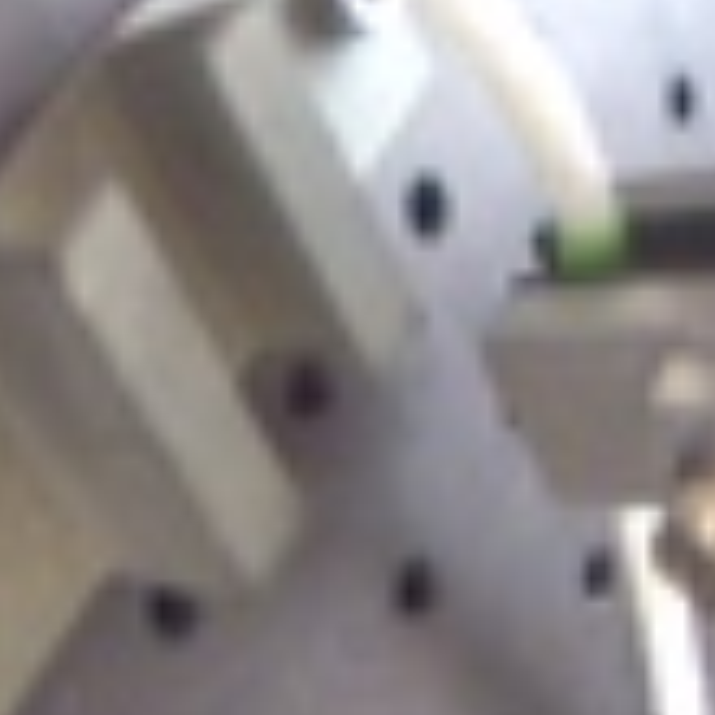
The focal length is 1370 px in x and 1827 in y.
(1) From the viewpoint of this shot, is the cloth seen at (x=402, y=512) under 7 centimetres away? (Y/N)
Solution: No cloth in view, so I can't say.
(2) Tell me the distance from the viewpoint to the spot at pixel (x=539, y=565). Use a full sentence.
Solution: In camera coordinates, the spot at pixel (x=539, y=565) has a depth of 18.2 centimetres.
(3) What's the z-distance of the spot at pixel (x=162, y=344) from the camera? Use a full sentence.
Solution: From the viewpoint of this photo, the spot at pixel (x=162, y=344) is 11.0 centimetres away.
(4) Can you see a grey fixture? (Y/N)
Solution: Y
